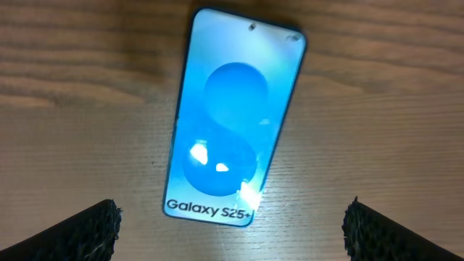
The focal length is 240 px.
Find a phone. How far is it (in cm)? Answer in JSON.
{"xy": [245, 51], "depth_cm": 14.8}
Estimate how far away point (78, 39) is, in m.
0.146
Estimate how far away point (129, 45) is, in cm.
15.0
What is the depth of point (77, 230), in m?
0.071
